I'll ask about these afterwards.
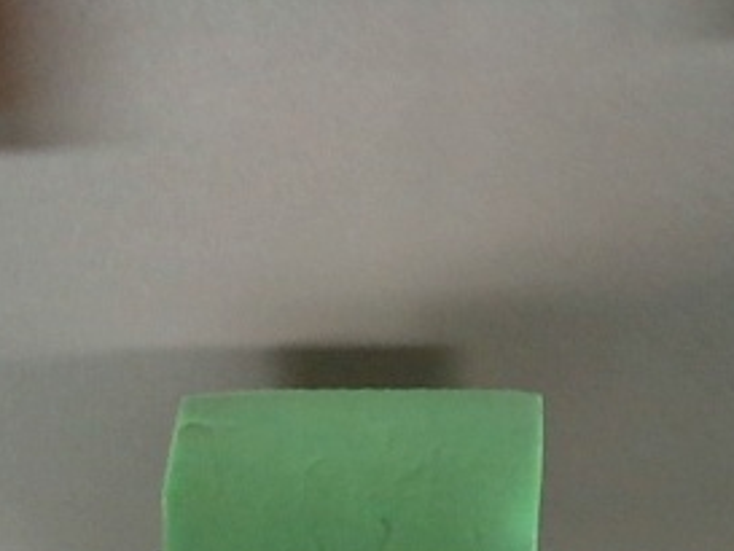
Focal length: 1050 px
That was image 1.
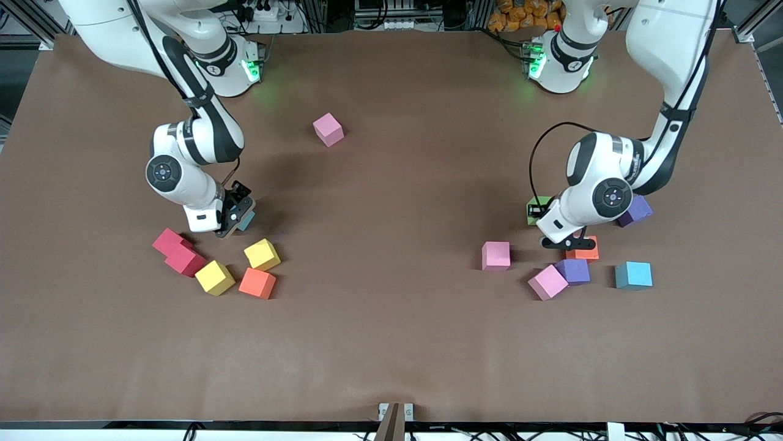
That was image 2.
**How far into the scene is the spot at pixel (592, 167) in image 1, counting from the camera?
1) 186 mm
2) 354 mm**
1

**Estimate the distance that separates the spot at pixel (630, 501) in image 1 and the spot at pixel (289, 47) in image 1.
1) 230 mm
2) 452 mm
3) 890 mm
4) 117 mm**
4

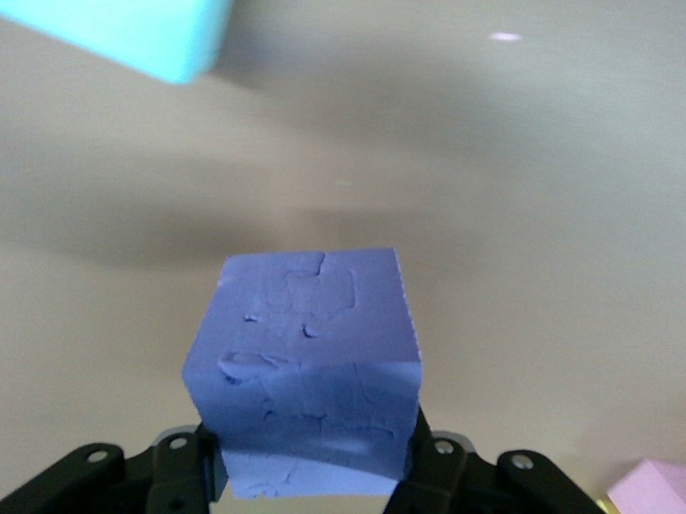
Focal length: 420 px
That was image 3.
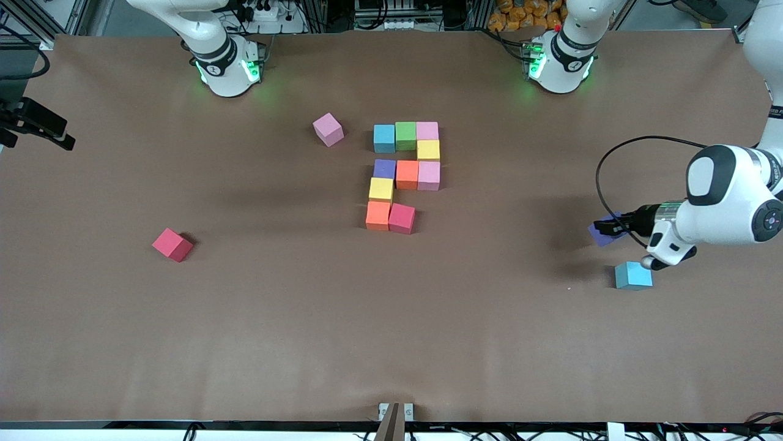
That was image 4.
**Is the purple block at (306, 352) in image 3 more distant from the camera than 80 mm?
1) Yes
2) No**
1

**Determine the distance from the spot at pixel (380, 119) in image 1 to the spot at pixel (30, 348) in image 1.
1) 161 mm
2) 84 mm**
2

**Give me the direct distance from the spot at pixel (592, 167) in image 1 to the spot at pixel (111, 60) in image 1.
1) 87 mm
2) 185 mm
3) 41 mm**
1

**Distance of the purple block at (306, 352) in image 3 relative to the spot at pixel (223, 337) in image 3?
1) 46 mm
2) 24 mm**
2

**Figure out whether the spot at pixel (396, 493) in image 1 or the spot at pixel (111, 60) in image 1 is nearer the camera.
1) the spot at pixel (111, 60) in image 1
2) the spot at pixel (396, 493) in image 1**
2

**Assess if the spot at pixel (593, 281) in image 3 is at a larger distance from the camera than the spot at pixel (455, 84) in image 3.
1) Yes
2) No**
1

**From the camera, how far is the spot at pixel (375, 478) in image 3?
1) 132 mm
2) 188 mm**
1

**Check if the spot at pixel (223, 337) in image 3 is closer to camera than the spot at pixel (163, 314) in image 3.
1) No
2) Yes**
2

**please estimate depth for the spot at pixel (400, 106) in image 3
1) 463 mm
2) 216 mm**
2

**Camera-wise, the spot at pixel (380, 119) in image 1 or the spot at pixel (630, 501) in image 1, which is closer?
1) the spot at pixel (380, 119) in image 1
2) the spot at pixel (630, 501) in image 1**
1

